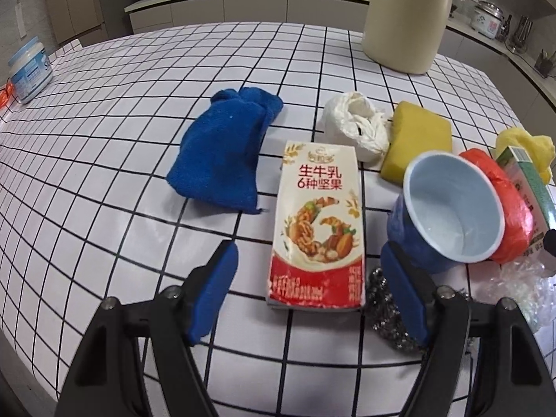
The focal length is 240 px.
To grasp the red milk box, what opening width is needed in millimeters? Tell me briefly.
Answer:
About 49 mm.
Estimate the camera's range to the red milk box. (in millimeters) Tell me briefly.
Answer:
Maybe 131 mm.
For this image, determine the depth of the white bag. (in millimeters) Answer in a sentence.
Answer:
That's 203 mm.
